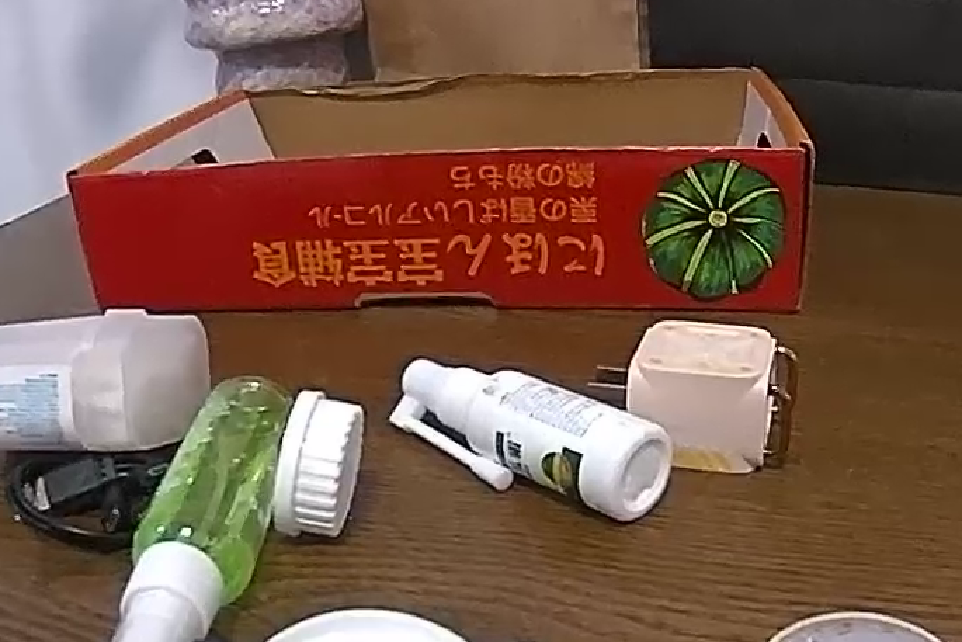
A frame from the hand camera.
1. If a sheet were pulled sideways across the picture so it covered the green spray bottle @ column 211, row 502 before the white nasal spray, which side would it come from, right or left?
Left
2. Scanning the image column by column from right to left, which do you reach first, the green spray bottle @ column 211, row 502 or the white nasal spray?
The white nasal spray
